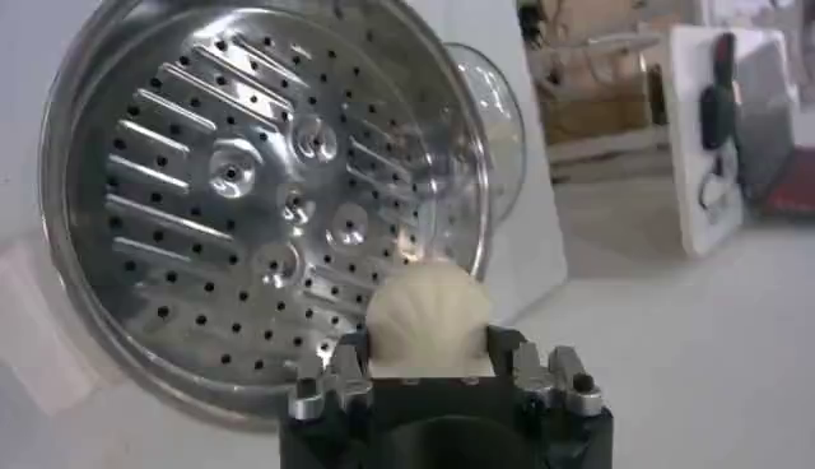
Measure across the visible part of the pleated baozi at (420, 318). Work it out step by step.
Real size ≈ 6.0 cm
Opposite edges: (367, 318), (489, 318)
Size in the image = 489 - 367 = 122 px
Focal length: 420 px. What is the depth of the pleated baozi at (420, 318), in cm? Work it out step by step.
Distance = focal length · real size / size in the image = 420 · 6.0 / 122 = 20.7 cm
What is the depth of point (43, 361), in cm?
19.9
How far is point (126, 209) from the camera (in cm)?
25.7
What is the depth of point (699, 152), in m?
0.645
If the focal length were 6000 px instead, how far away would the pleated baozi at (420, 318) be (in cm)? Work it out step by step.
Distance = focal length · real size / size in the image = 6000 · 6.0 / 122 = 295.1 cm
